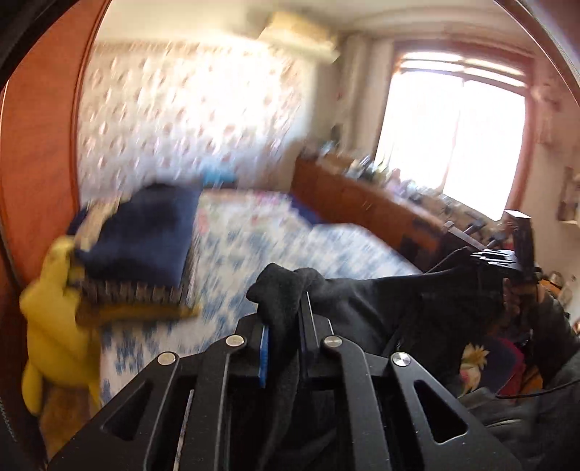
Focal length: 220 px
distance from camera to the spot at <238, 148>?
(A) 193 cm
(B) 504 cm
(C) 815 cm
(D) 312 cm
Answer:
(A) 193 cm
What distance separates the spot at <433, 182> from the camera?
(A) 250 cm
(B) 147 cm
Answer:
(B) 147 cm
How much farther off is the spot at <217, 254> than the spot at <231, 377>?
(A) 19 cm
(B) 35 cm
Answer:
(B) 35 cm
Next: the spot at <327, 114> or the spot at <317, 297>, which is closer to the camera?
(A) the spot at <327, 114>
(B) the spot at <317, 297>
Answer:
(B) the spot at <317, 297>
